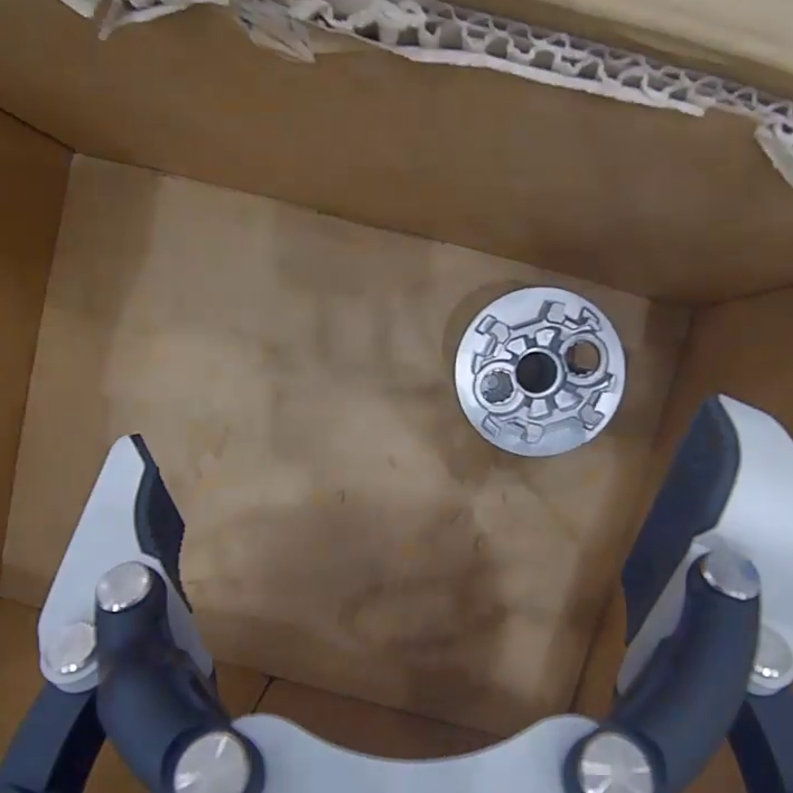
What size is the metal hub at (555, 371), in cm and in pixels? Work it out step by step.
Real size ~ 5.8 cm
Endpoints: (455, 371), (624, 371)
Size in pixels = 624 - 455 = 169 px
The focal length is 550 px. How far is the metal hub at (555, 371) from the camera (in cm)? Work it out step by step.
Distance from the camera = focal length * real size / size in pixels = 550 * 5.8 / 169 = 18.9 cm
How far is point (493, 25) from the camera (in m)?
0.086
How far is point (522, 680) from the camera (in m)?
0.252
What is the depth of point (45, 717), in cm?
7.5
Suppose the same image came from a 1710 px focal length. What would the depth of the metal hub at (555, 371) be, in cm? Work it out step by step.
Distance from the camera = focal length * real size / size in pixels = 1710 * 5.8 / 169 = 58.7 cm
